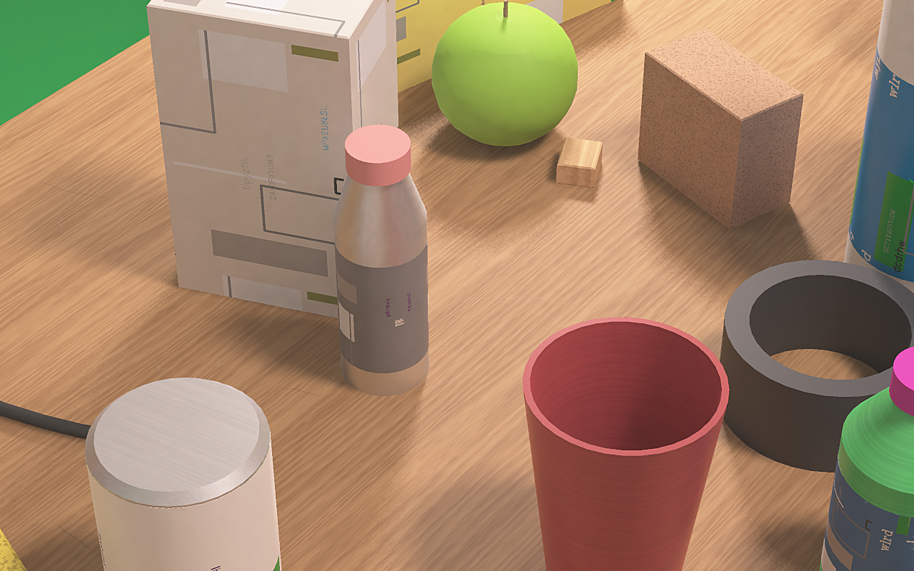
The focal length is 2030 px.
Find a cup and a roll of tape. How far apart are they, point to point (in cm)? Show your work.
Cup: at (622, 410), depth ≈ 88.6 cm
Roll of tape: at (808, 320), depth ≈ 100.3 cm
Difference in the image plane ≈ 10.8 cm
Depth difference = 100.3 − 88.6 = 11.7 cm
Straight-line distance = √(difference in the image plane² + depth difference²) = √(10.8² + 11.7²) = 15.9 cm
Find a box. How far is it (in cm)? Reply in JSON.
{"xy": [265, 135], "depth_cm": 97.3}
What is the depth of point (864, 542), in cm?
83.9
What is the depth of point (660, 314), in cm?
103.7
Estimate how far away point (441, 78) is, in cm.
111.9
